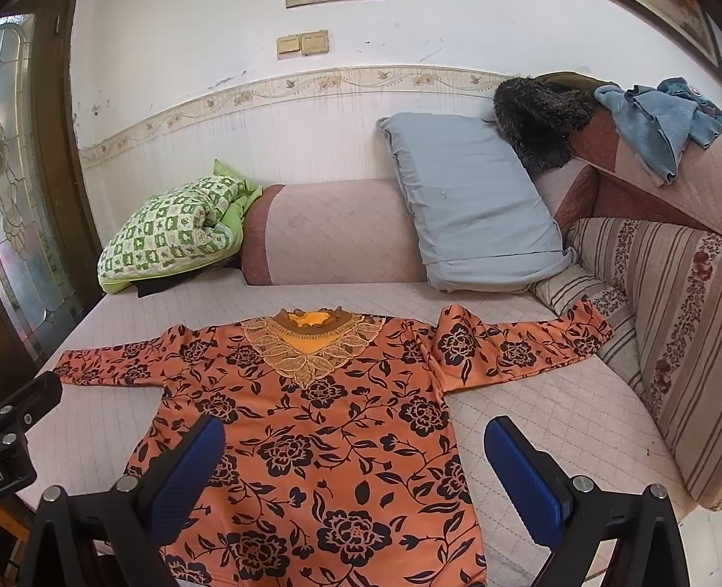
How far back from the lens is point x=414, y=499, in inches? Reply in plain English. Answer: Point x=414, y=499 is at a depth of 11.9 in.
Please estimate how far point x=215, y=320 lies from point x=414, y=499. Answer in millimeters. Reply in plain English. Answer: The vector from point x=215, y=320 to point x=414, y=499 has a length of 570 mm.
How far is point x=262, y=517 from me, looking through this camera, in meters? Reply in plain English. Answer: Point x=262, y=517 has a depth from the camera of 0.282 m.
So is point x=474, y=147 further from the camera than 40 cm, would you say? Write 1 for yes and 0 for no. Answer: 1
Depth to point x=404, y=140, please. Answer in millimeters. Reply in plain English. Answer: The z-distance from the camera to point x=404, y=140 is 761 mm.
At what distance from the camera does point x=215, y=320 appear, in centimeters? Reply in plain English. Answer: Relative to the camera, point x=215, y=320 sits at a depth of 66.9 cm.
